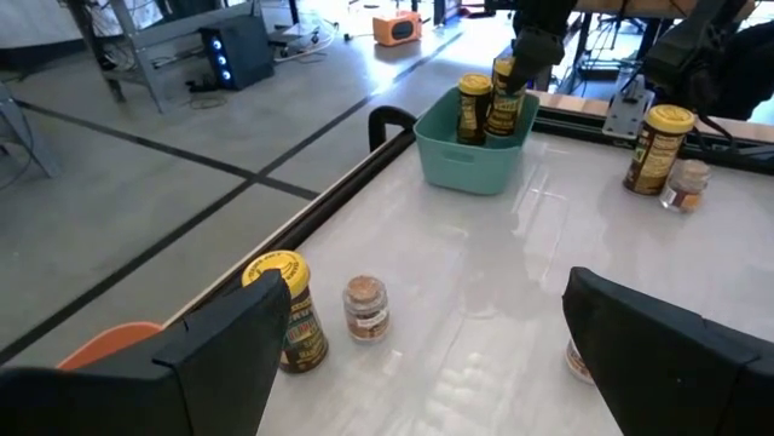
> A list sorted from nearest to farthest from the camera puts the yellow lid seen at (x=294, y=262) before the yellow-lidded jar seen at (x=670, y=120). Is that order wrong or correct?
correct
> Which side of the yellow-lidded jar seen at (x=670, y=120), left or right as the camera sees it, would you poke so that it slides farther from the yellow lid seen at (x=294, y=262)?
left
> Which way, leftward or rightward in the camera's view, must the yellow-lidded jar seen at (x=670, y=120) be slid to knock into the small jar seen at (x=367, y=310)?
leftward
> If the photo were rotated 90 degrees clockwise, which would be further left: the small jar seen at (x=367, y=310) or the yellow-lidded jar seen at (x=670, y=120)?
the small jar
